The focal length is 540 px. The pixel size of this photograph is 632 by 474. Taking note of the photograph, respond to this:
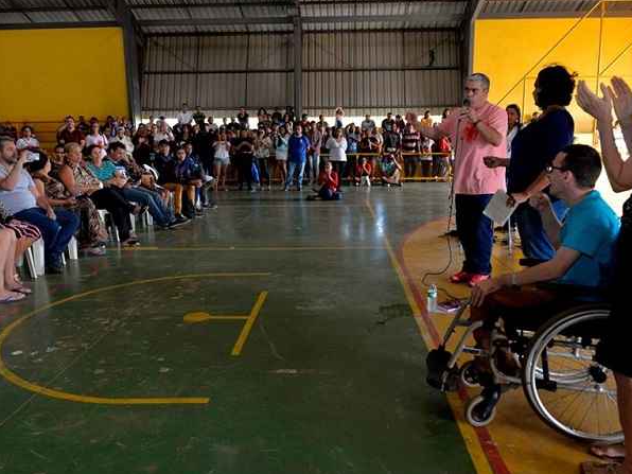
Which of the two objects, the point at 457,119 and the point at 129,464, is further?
the point at 457,119

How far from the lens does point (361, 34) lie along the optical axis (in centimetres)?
1944

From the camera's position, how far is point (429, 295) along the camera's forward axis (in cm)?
299

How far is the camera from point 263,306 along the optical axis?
170 inches

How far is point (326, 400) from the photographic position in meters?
2.76

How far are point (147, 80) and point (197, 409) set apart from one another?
1943cm

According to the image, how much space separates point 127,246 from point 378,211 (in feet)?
14.9

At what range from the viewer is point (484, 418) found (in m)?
2.44

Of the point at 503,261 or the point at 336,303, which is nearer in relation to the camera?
the point at 336,303

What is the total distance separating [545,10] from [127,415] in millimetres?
19382

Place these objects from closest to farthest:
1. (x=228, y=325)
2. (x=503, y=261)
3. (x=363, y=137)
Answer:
(x=228, y=325), (x=503, y=261), (x=363, y=137)

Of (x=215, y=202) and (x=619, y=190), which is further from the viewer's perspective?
(x=215, y=202)

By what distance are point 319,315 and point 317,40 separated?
677 inches

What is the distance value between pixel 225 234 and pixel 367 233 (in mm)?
1998

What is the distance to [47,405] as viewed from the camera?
278cm

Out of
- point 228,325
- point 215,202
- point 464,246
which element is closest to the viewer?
point 228,325

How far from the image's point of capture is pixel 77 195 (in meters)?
6.51

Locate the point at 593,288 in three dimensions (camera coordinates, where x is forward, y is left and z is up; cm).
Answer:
(229, -119, -22)

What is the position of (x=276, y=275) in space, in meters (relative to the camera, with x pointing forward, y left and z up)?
(5.29, 0.39, -0.37)

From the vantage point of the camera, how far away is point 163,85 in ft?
65.8

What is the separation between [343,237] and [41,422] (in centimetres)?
496

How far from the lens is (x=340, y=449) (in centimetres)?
232

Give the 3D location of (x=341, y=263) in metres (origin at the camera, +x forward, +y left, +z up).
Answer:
(5.71, -0.28, -0.28)
